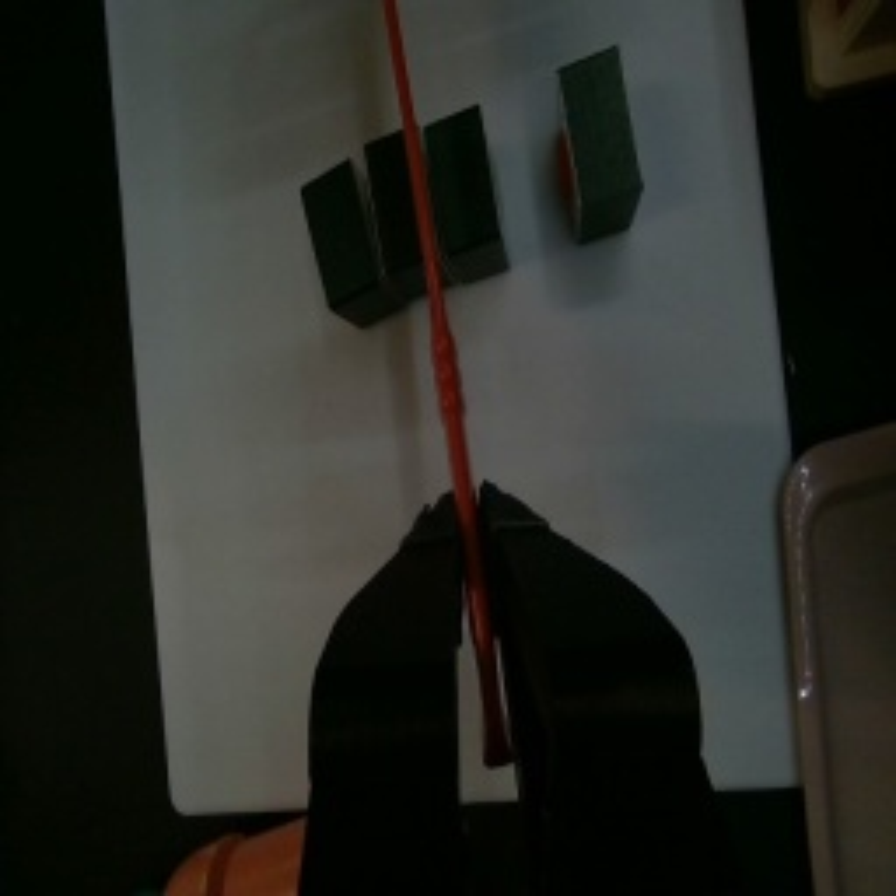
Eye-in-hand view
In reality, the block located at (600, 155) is 2.1 centimeters wide.
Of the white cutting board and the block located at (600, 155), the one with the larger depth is the white cutting board.
